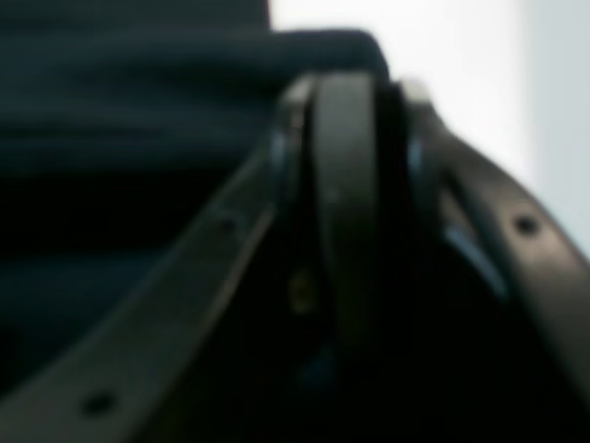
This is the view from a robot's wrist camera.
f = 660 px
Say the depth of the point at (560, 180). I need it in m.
about 0.205 m
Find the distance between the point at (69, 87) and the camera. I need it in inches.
about 7.7 in
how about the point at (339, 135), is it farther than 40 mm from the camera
yes
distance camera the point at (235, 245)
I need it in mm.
about 84 mm
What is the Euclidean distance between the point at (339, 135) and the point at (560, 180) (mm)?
about 132 mm
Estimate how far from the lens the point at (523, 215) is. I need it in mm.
about 82 mm
